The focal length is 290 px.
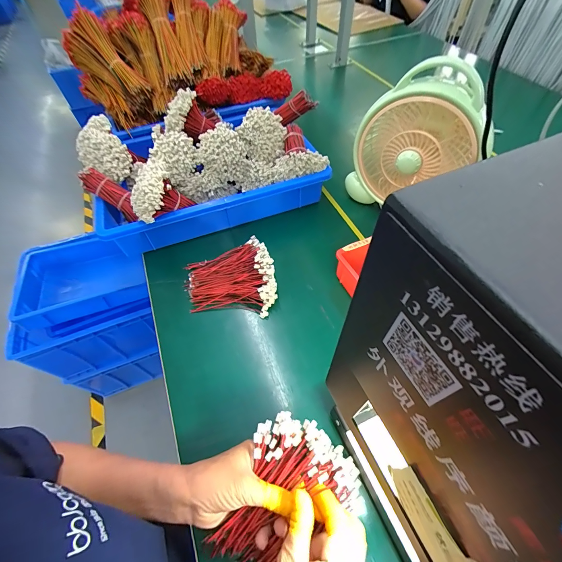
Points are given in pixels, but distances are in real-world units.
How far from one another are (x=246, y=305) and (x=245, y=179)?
10.23 inches

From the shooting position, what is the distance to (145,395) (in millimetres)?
1114

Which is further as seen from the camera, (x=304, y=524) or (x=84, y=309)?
(x=84, y=309)

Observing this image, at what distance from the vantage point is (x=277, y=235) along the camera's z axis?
1.824ft

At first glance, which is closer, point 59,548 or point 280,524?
point 59,548

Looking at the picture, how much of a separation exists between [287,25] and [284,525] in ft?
6.047

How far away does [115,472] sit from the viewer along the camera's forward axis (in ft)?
0.982

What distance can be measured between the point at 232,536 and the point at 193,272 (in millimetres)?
354

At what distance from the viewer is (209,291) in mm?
471

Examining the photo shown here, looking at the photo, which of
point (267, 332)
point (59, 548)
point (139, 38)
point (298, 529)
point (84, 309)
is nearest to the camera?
point (59, 548)

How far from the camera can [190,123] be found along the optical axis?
0.562 metres

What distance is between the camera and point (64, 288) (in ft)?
2.623

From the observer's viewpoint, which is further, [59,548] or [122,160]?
[122,160]

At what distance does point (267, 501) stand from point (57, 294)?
82.8 cm

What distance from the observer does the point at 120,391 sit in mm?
1098

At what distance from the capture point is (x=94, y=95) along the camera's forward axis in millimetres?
721

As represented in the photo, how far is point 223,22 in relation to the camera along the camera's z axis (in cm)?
73.7

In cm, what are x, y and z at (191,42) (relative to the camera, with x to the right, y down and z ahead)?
(-23.0, -61.5, 74.1)

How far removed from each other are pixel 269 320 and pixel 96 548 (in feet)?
1.006

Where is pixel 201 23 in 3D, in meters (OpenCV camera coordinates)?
(-0.208, -0.673, 0.752)

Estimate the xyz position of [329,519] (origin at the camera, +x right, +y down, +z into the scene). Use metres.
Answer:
(0.042, 0.204, 0.246)

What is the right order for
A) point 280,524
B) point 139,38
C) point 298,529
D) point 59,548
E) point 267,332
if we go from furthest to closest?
point 139,38
point 267,332
point 280,524
point 298,529
point 59,548

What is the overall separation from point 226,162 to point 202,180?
5.8 cm
